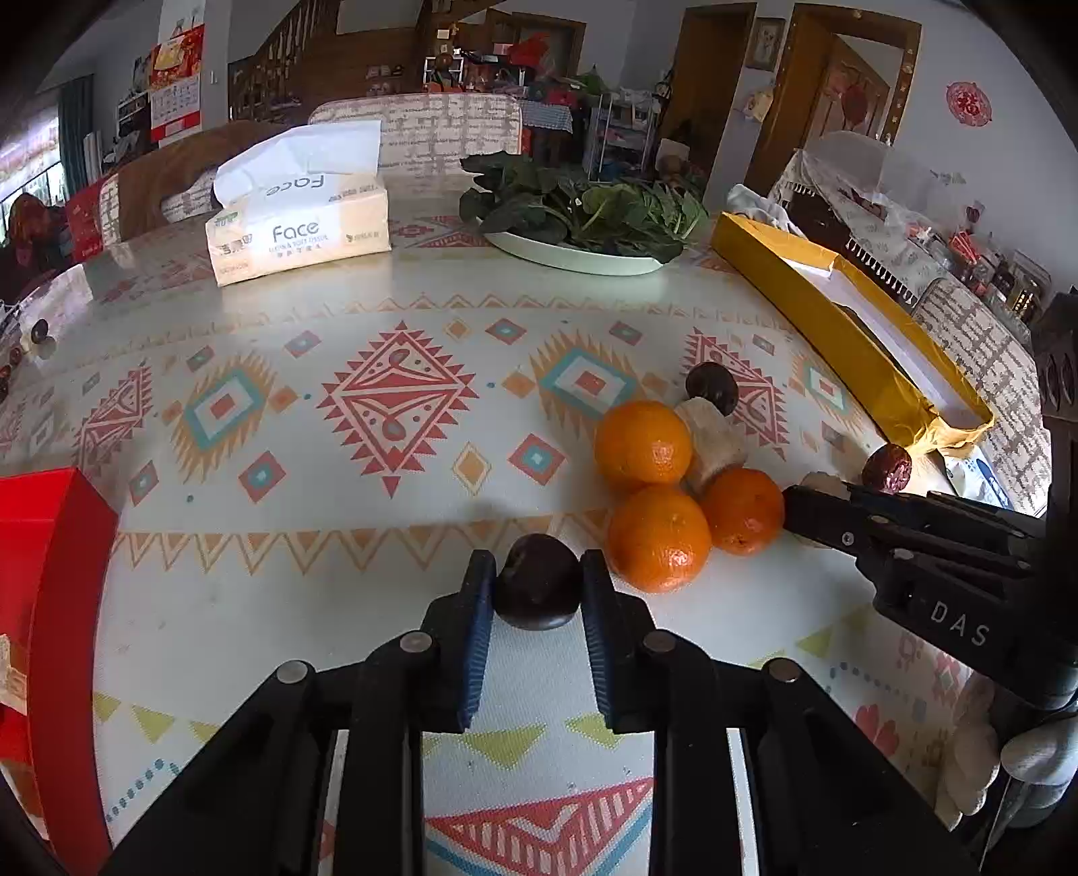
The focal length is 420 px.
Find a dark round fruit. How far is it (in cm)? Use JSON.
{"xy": [536, 591], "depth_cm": 10.9}
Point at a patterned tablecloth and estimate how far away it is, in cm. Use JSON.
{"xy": [376, 593], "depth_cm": 12.0}
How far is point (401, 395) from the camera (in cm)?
17.7
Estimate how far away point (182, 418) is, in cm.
14.9
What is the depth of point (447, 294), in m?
0.238
